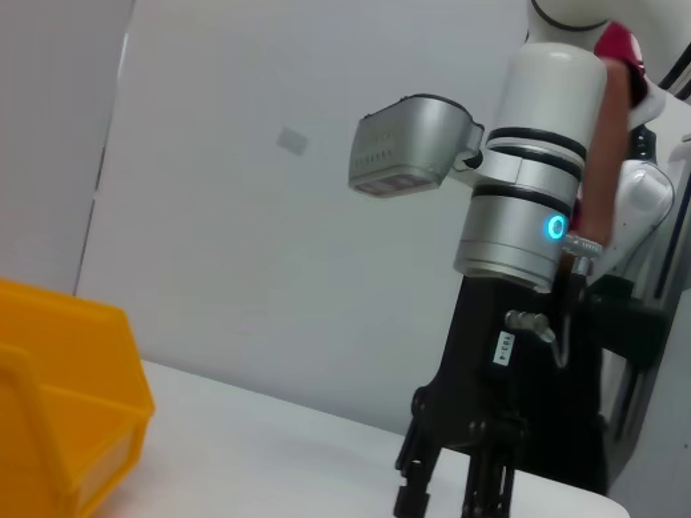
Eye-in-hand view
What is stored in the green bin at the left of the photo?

The bin is yellow-orange, not green.

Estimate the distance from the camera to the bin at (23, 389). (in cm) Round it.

40

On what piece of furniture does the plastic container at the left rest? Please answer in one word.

Table

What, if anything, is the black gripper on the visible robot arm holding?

Nothing visible.

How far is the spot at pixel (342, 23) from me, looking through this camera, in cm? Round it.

83

